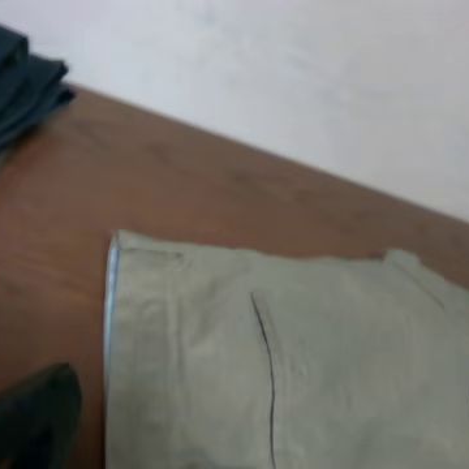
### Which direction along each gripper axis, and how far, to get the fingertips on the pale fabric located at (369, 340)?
Right: 8.7cm, down: 20.2cm and forward: 25.5cm

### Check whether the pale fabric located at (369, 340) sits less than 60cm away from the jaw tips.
Yes

